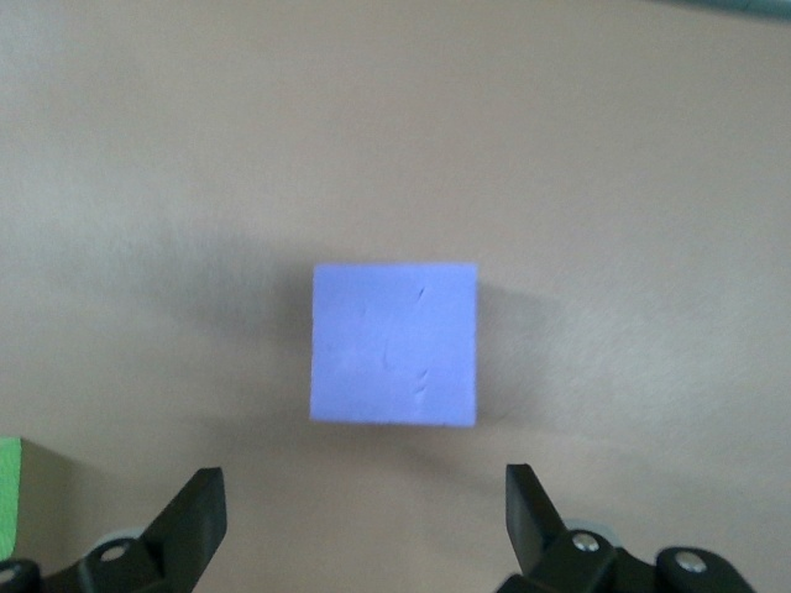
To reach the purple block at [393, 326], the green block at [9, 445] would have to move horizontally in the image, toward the right.
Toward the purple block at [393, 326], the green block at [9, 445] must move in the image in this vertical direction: up.
